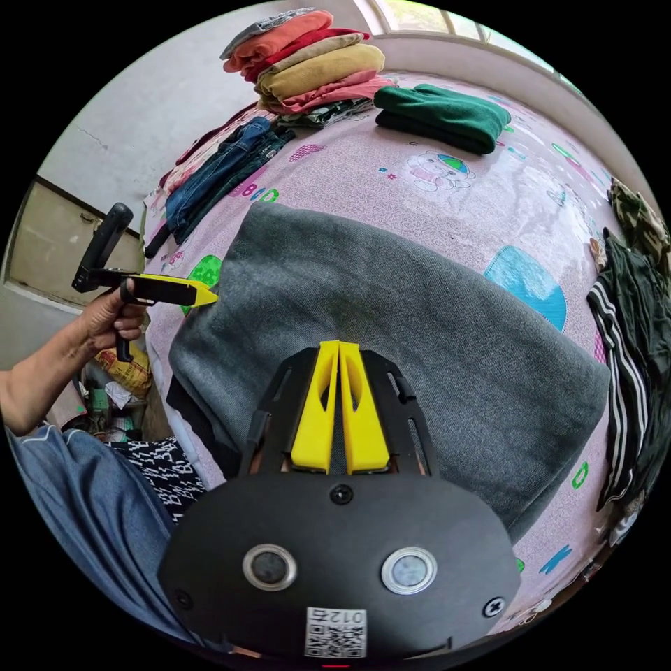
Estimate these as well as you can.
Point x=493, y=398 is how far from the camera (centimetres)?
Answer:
~15.8 cm
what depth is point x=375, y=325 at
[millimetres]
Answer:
~205 mm
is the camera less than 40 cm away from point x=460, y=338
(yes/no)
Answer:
yes
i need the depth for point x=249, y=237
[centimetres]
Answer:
~26.6 cm
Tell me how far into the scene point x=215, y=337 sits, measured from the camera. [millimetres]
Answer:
~254 mm
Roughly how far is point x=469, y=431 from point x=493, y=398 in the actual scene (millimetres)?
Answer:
~43 mm
